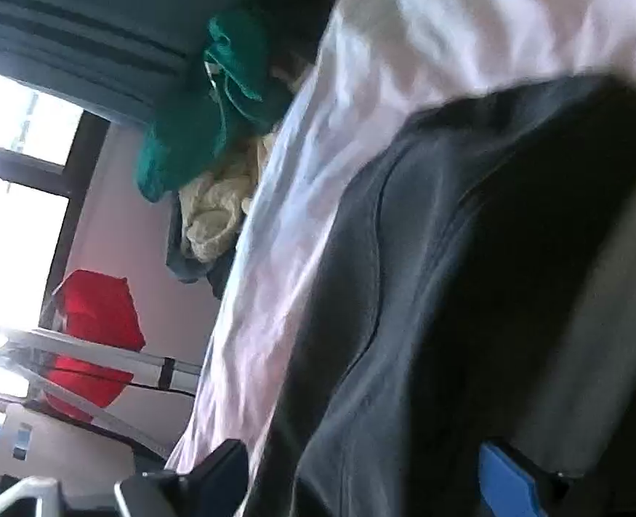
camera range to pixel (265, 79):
44in
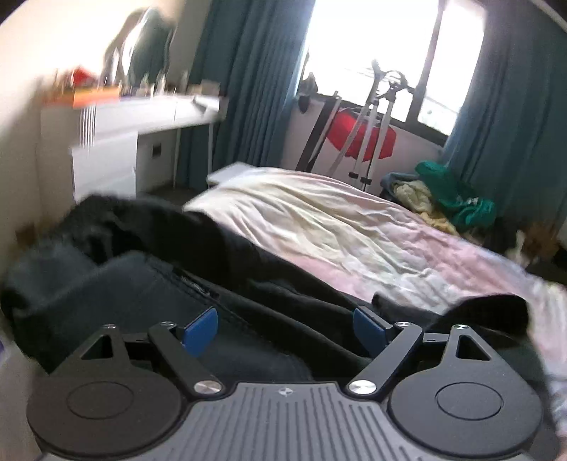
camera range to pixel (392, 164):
62in
